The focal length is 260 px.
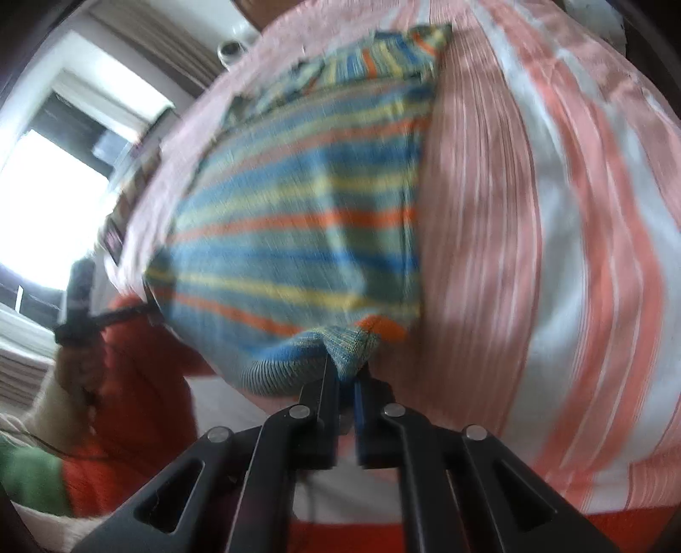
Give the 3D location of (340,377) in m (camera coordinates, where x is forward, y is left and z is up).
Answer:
(0.100, 0.001, -0.034)

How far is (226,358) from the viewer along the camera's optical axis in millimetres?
199

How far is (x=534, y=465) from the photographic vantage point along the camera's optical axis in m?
0.075

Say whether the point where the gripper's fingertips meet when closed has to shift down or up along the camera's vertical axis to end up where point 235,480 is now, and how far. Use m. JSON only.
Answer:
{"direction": "down", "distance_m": 0.018}

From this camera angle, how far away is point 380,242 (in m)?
0.146

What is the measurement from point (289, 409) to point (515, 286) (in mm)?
111

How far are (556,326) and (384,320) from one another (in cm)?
8.4

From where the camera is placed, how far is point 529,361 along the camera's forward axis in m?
0.093

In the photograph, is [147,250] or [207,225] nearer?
[207,225]

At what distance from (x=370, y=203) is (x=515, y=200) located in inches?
3.44

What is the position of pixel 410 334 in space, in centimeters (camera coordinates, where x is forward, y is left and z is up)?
(12.7, -3.4, -2.1)

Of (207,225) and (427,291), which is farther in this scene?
(207,225)

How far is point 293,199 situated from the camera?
18.8cm

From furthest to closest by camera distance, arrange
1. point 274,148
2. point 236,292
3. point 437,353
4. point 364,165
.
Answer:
1. point 274,148
2. point 236,292
3. point 364,165
4. point 437,353

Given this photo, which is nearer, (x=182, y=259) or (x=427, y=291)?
(x=427, y=291)

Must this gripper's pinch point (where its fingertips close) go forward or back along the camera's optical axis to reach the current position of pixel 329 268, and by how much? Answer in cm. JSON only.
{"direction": "forward", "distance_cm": 2.7}

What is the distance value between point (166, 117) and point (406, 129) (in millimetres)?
2520

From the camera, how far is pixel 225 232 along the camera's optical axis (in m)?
0.227

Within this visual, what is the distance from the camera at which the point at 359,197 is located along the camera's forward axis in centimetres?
15.9

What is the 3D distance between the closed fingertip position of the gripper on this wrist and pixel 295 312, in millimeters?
51

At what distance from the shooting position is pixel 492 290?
11.1 centimetres

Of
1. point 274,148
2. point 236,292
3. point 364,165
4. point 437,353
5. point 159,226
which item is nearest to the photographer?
point 437,353

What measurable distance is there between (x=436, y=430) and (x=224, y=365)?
0.184 metres

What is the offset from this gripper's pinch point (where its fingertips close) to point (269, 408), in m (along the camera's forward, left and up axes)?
(0.036, 0.052, -0.044)

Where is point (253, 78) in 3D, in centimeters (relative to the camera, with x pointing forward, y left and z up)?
(47.5, 22.7, 54.8)

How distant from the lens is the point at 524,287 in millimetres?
104

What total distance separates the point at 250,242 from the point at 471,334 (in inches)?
6.83
